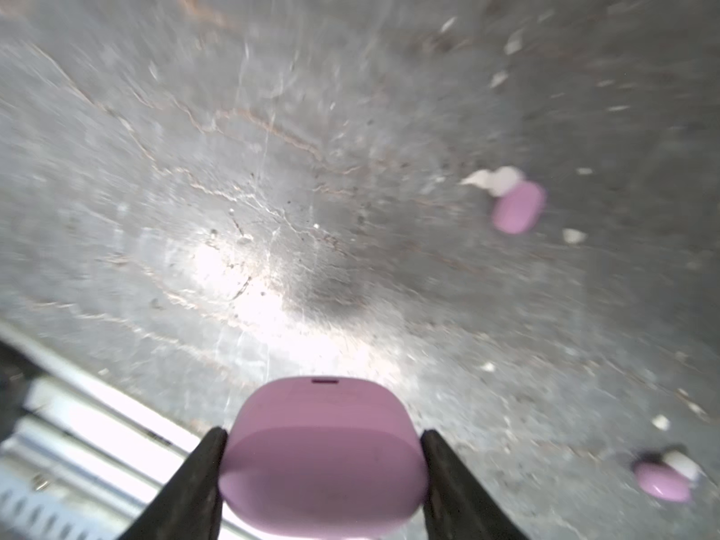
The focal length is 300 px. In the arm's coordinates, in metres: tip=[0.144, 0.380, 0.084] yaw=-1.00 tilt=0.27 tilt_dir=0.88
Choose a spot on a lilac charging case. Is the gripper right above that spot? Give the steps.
Lilac charging case: at (321, 468)
Where the gripper would land: (320, 443)
Error right in the picture ~ 0.001 m
Error up in the picture ~ 0.001 m
Picture right, in the arm's axes = (cos(yaw), sin(yaw)) = (cos(-1.00), sin(-1.00)) = (0.540, -0.841)
Picture up, in the arm's axes = (-sin(yaw), cos(yaw)) = (0.841, 0.540)
Move = error right * picture right + error up * picture up = 0.001 * (0.540, -0.841) + 0.001 * (0.841, 0.540) = (0.001, 0.000) m
Target = tip + move = (0.144, 0.380) + (0.001, 0.000) = (0.145, 0.380) m
Length of the move = sqrt(0.001**2 + 0.000**2) = 0.001 m
Lined up (within 0.02 m)? 0.001 < 0.02, so yes
